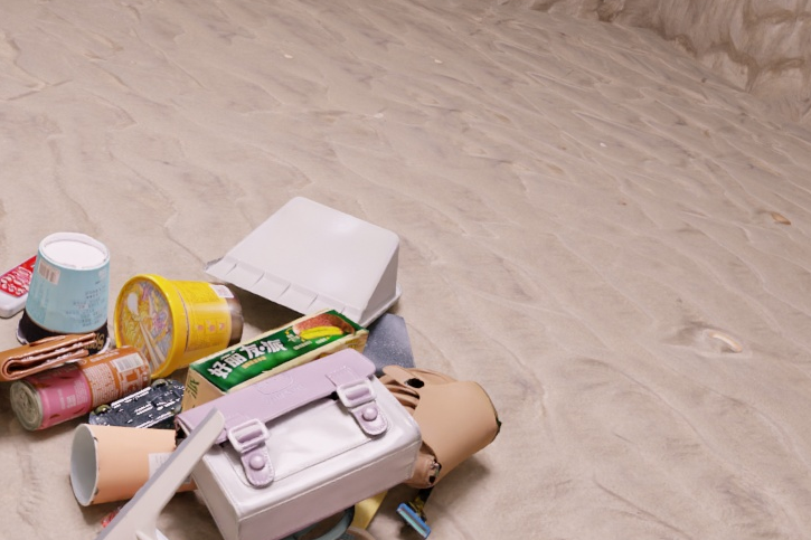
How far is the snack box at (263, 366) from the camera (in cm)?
112.4
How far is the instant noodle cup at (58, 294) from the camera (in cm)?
117.5
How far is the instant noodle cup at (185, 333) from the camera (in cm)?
119.1
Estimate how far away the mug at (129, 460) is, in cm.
100.8
